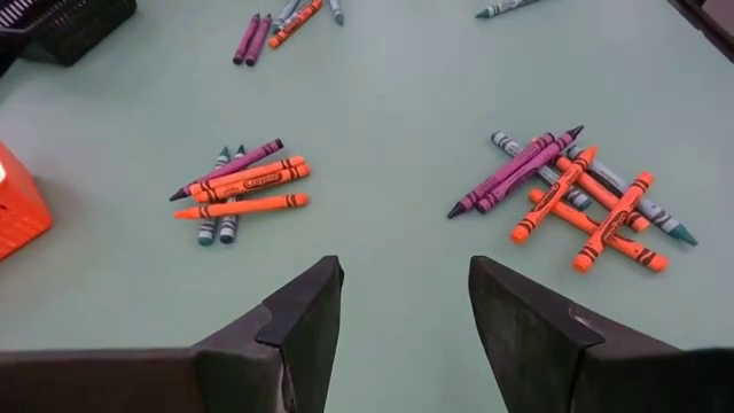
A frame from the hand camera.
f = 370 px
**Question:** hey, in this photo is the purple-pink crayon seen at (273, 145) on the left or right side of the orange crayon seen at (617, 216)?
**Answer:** Left.

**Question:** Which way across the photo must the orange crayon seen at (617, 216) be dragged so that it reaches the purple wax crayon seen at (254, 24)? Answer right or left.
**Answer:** Left.

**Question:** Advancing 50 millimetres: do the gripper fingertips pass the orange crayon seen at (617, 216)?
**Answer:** No.

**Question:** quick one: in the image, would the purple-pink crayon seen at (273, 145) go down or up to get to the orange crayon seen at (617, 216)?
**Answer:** Down.

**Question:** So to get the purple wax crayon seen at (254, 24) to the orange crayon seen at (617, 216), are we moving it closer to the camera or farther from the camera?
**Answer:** Closer.

